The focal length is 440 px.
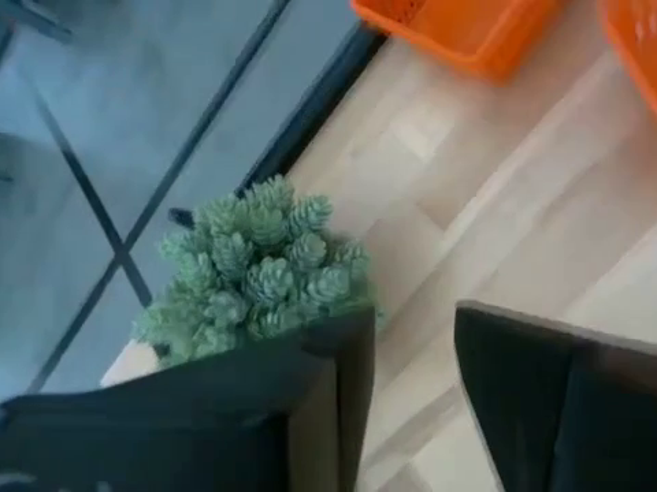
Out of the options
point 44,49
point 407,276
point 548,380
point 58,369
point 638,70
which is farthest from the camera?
point 44,49

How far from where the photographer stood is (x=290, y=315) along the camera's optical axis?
0.226 meters

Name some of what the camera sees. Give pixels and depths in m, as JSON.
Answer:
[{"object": "plant", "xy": [258, 267], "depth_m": 0.229}]

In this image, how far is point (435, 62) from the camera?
315 mm

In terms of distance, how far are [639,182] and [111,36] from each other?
7.639 feet

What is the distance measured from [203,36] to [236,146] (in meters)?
0.502

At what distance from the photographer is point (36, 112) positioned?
2.393m

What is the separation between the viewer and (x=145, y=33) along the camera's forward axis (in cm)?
190.0

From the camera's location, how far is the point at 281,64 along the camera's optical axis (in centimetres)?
141.9

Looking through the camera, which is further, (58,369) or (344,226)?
(58,369)

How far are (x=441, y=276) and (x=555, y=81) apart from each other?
0.144 metres

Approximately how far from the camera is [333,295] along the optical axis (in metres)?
0.226

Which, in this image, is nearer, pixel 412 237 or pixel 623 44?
pixel 623 44

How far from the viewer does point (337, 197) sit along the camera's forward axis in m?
0.353

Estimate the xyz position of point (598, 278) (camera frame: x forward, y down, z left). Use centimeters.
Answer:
(23.9, 1.8, -15.5)

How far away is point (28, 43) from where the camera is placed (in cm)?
254.6

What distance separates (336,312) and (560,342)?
6.92 inches

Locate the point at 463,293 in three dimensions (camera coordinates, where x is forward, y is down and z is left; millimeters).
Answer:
(285, 31, -89)
